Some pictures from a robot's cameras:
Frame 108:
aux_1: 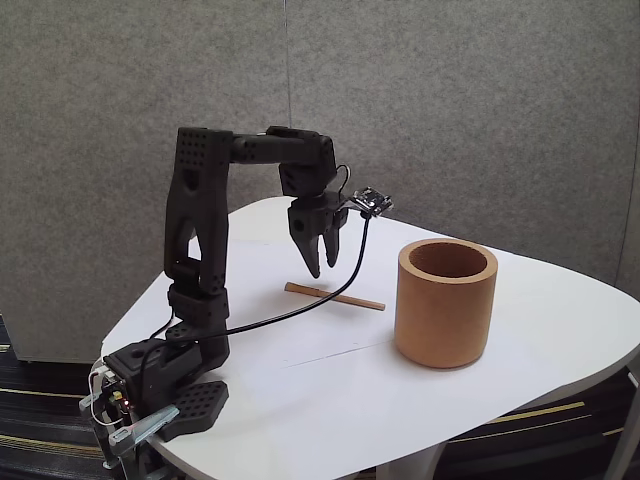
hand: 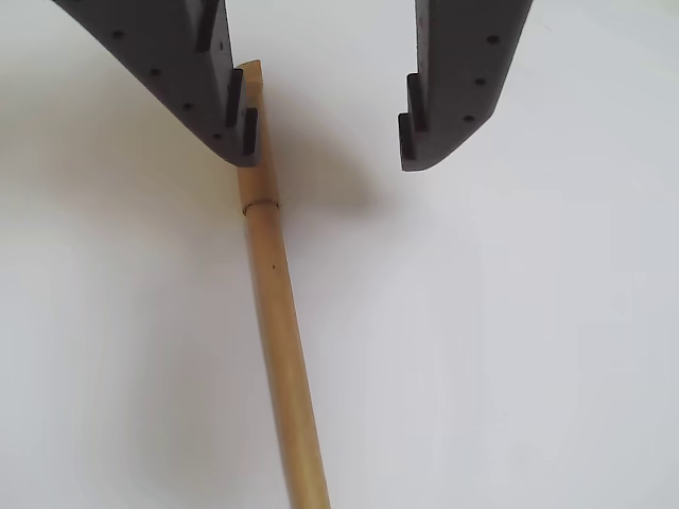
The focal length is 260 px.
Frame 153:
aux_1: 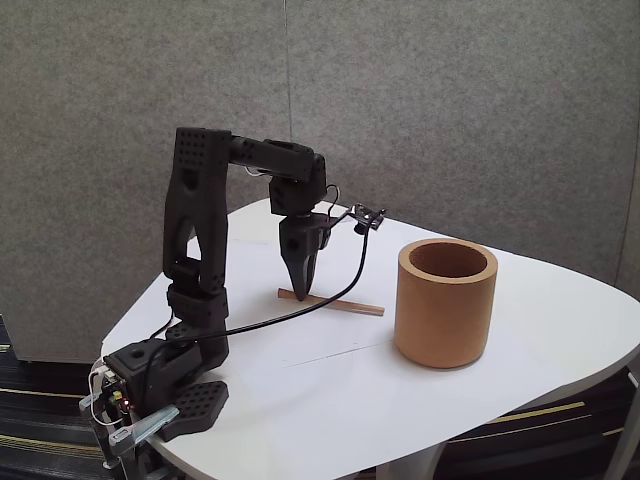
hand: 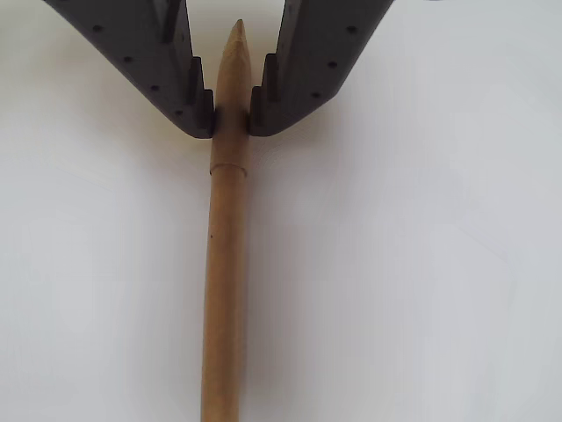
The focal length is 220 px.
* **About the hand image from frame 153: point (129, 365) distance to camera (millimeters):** 111
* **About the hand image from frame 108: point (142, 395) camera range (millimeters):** 107
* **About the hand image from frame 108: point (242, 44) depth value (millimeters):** 129
